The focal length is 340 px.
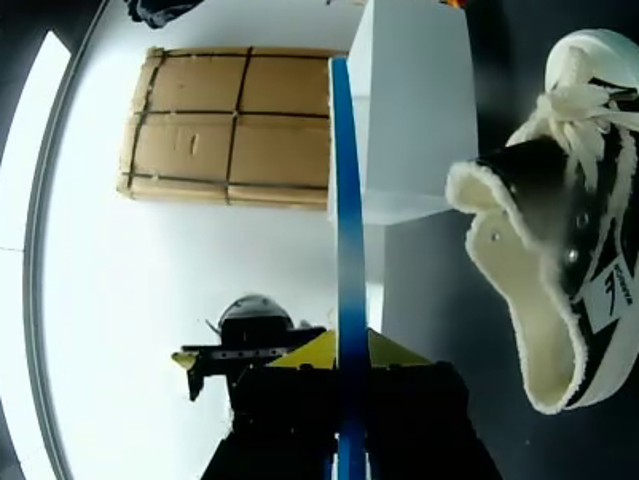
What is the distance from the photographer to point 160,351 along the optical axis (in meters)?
1.527

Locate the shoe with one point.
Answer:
(584, 249)

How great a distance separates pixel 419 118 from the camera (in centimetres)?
35.7

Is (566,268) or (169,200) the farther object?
(169,200)

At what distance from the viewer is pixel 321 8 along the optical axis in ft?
5.367

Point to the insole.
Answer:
[348,283]

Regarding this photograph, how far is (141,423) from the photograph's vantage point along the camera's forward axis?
1489mm

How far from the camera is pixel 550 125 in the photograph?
0.138m

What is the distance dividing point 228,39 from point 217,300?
1.410m

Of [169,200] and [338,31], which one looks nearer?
[169,200]

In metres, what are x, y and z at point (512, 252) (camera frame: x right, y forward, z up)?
(0.119, 0.184, -0.010)

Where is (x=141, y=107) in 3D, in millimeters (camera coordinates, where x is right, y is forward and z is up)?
(-943, 1471, 655)

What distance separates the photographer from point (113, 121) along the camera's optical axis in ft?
5.163

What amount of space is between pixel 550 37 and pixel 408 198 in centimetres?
24.3

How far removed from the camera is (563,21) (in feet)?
0.624

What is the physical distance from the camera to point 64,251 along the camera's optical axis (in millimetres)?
1524

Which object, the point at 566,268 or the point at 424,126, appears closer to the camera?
the point at 566,268

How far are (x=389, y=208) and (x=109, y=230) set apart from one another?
5.342ft

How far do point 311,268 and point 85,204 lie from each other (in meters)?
1.315
